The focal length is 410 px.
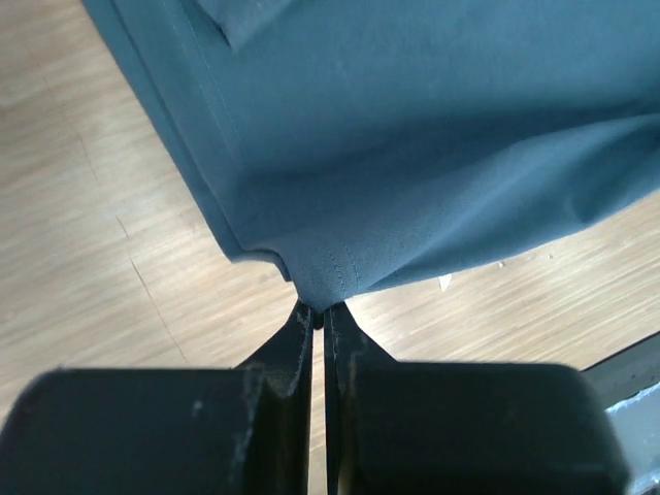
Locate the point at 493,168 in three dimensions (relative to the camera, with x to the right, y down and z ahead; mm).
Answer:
(92, -46, 228)

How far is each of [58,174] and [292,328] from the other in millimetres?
135

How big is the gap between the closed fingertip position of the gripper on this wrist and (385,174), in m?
0.09

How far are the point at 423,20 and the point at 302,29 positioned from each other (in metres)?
0.06

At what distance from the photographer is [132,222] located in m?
0.19

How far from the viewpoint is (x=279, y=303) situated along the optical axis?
9.73 inches

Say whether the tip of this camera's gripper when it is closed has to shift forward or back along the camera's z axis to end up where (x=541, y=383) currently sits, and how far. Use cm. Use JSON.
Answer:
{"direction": "back", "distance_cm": 11.6}

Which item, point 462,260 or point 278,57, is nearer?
point 278,57

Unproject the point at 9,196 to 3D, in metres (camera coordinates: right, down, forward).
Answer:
(-0.135, -0.022, 0.169)

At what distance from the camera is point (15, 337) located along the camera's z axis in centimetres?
20.3

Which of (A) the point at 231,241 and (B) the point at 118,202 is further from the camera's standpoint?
(A) the point at 231,241

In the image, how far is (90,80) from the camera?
15.7 cm

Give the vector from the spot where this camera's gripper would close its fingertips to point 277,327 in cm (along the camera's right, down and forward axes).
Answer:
(-3.0, 3.1, 10.7)

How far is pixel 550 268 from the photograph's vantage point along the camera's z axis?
316 mm

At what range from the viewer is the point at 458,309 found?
307mm

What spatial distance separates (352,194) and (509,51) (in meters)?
0.11

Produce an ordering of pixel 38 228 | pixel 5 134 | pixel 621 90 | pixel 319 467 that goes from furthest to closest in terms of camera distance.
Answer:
pixel 621 90, pixel 38 228, pixel 5 134, pixel 319 467

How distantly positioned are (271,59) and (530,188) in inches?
6.97

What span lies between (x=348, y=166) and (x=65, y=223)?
0.445 ft

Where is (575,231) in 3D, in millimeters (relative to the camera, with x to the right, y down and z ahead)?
(170, -13, 278)

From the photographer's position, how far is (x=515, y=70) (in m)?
0.21

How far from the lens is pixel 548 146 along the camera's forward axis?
0.24 meters

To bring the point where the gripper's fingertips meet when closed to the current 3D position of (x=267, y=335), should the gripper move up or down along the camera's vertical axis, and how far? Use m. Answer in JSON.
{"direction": "down", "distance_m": 0.036}

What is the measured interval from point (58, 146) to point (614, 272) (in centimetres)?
40.9

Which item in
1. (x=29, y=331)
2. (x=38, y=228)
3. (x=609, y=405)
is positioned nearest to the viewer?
(x=38, y=228)

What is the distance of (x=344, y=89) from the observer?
18.9cm

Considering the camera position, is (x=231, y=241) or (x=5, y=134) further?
(x=231, y=241)
